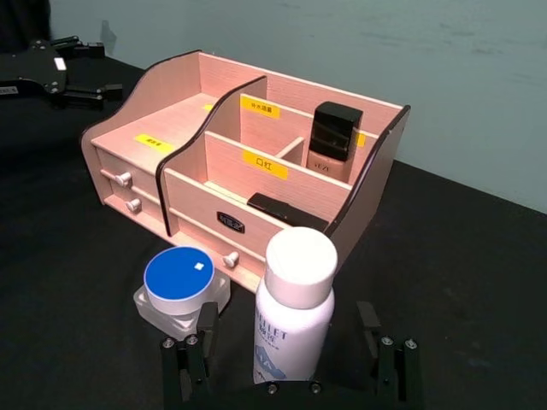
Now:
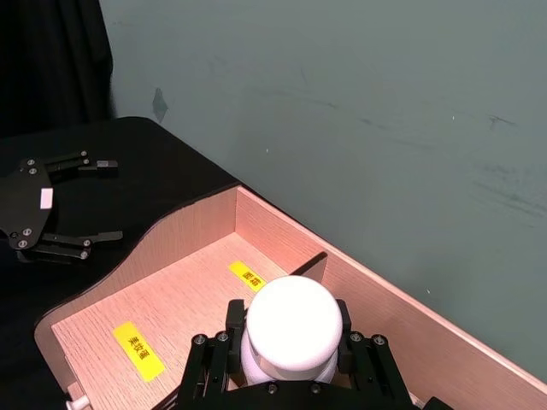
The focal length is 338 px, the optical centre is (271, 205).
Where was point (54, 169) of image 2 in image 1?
[58, 47]
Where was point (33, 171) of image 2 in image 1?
[43, 47]
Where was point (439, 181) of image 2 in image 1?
[339, 39]
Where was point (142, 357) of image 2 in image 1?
[157, 145]
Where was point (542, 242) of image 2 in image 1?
[404, 63]
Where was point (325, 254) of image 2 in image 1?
[264, 76]
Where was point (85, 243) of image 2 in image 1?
[98, 91]
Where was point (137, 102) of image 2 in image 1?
[83, 41]
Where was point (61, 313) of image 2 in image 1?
[96, 131]
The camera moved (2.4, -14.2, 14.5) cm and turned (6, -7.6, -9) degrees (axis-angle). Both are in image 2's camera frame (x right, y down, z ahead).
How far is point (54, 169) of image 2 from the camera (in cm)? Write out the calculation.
Same point in image 1: (58, 47)
Lens distortion: small
Corrected for the turn = (58, 47) rotated by (-6, 7.6, 9) degrees = (145, 72)
Shift in y = 72 − 169 = -97 px
Pixels from centre = 72 − 205 = -133 px
Depth = (focal length × move down − pixels from centre × move ahead) / shift = (338 × (-14.2) − (-133) × 14.5) / (-97) = (-4799.6 − (-1928.5)) / (-97) = -2871.1 / (-97) = 29.6 cm
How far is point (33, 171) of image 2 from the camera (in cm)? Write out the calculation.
Same point in image 1: (43, 47)
Lens distortion: small
Corrected for the turn = (43, 47) rotated by (-6, 7.6, 9) degrees = (132, 71)
Shift in y = 71 − 171 = -100 px
Pixels from centre = 71 − 205 = -134 px
Depth = (focal length × move down − pixels from centre × move ahead) / shift = (338 × (-14.2) − (-134) × 14.5) / (-100) = (-4799.6 − (-1943)) / (-100) = -2856.6 / (-100) = 28.6 cm
